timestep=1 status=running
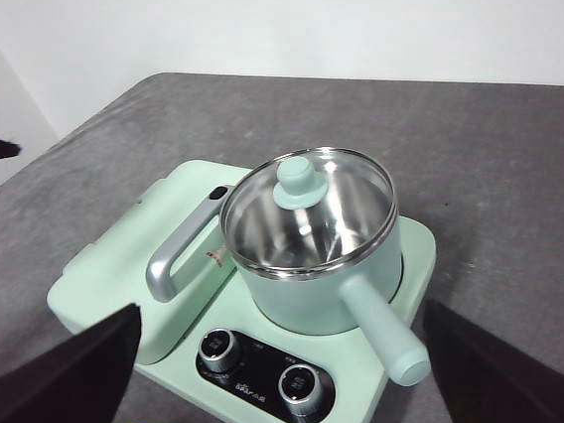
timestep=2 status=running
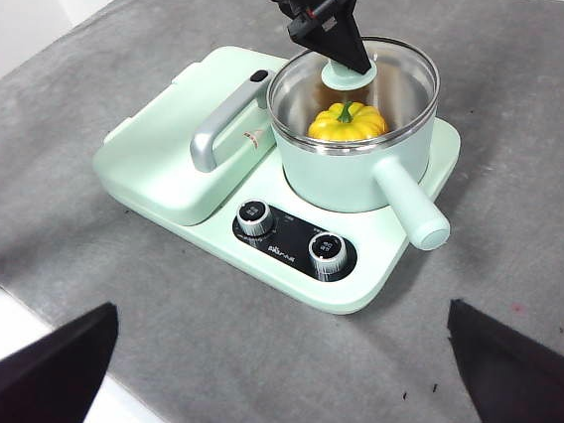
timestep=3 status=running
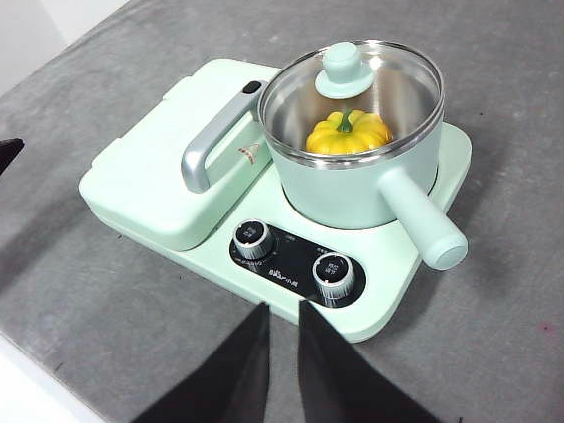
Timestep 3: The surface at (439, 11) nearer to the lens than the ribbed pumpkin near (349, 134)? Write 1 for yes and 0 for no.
0
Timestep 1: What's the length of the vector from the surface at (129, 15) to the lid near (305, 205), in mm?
My estimate is 854 mm.
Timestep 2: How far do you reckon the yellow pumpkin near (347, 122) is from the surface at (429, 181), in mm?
Roughly 101 mm.
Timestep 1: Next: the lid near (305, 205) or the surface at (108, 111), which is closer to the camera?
The lid near (305, 205) is nearer.
